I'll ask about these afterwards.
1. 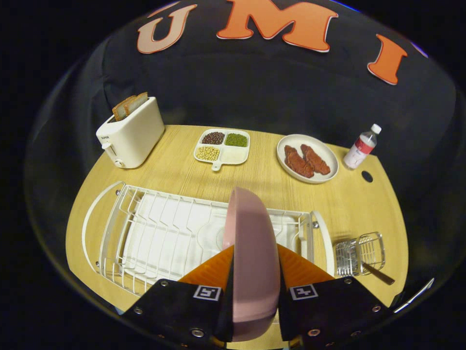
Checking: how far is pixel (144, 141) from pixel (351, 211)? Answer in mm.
approx. 596 mm
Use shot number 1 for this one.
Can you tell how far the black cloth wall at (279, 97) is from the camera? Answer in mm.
approx. 441 mm
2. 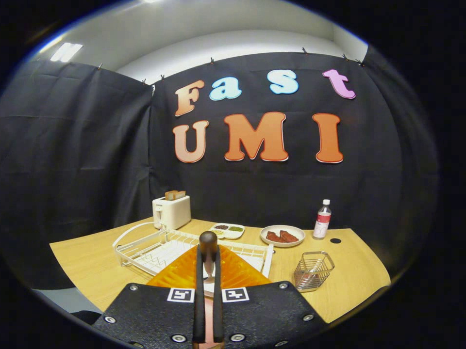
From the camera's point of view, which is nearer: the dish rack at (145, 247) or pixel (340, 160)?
the dish rack at (145, 247)
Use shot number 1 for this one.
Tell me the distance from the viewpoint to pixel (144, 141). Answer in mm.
approx. 388 mm
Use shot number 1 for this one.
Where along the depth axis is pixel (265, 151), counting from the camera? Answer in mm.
approx. 444 mm
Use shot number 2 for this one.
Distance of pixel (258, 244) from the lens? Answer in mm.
approx. 533 mm
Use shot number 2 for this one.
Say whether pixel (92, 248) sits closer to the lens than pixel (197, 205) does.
yes
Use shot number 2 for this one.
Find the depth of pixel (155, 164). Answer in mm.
approx. 1039 mm
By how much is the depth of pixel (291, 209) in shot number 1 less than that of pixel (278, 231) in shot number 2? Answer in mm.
319 mm
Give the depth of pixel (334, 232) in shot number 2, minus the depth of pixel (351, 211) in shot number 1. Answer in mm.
277 mm
